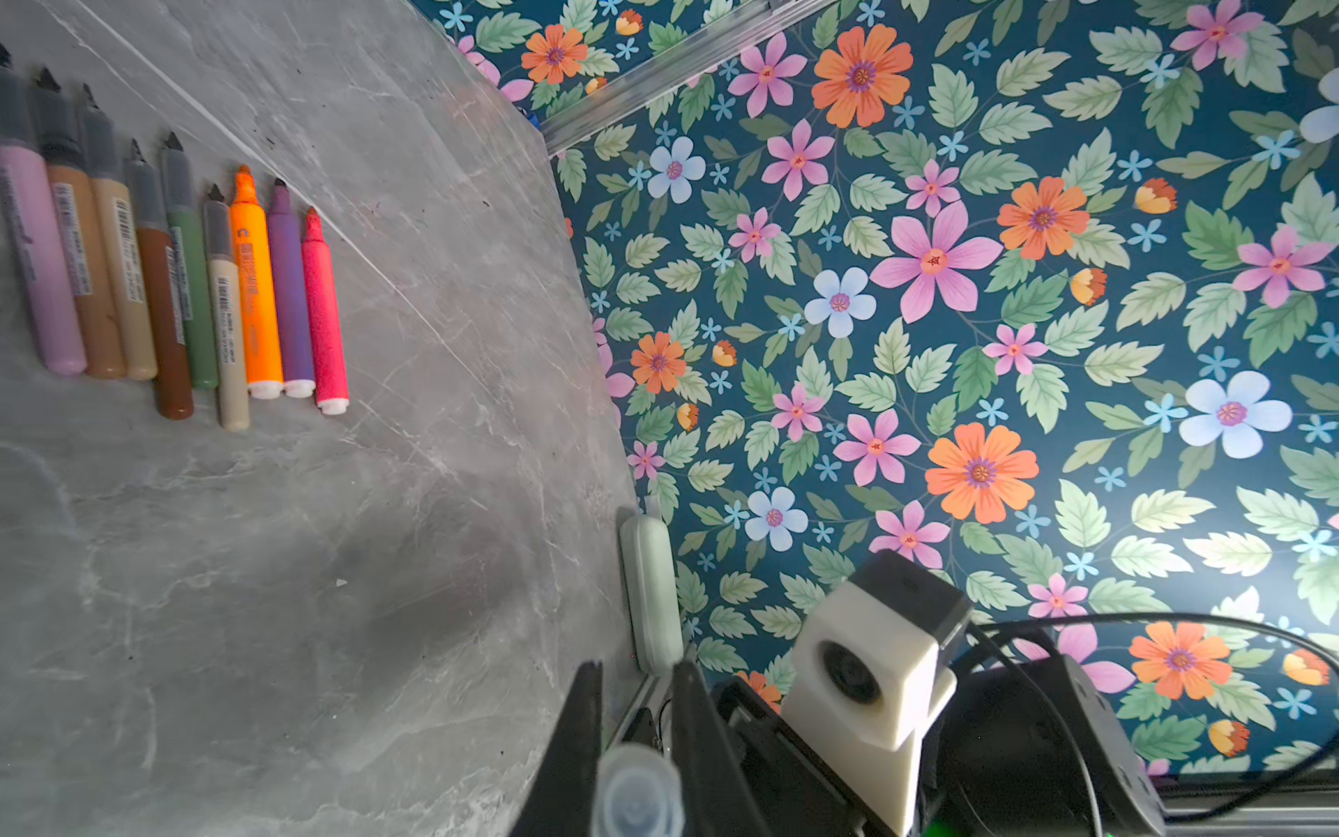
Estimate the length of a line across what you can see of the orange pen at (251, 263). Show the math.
Actual size ≈ 12.3 cm
Edge pixels: (241, 166), (267, 398)
Size in the image = sqrt((267 - 241)^2 + (398 - 166)^2) = 233 px
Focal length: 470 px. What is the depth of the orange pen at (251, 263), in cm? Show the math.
Depth = focal length * actual size / size in the image = 470 * 12.3 / 233 = 24.8 cm
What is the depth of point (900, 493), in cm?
62.7
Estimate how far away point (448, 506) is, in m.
0.342
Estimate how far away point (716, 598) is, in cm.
72.1
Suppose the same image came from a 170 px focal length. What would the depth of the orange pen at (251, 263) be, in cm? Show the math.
Depth = focal length * actual size / size in the image = 170 * 12.3 / 233 = 9.0 cm
